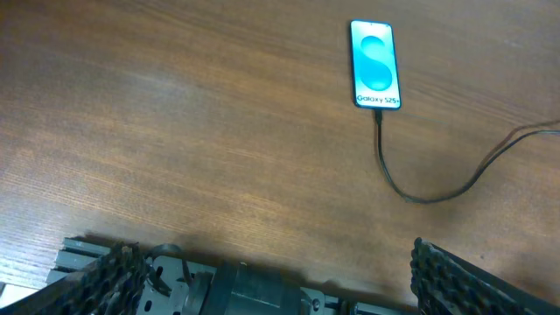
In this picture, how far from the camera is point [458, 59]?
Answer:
Around 49.7 centimeters.
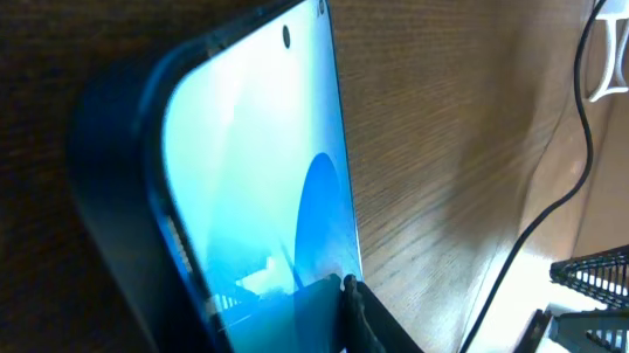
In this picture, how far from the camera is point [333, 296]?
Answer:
Around 10.2 centimeters.
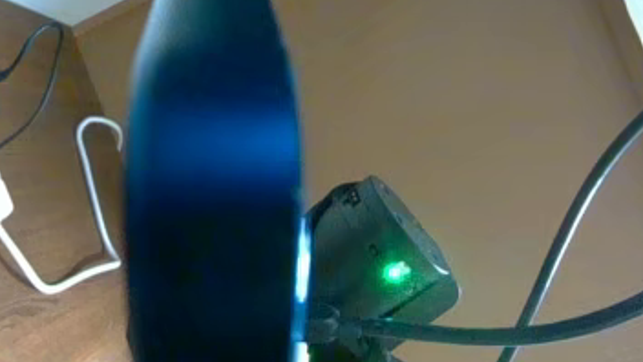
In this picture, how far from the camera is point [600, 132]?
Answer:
Around 89.0 centimeters.
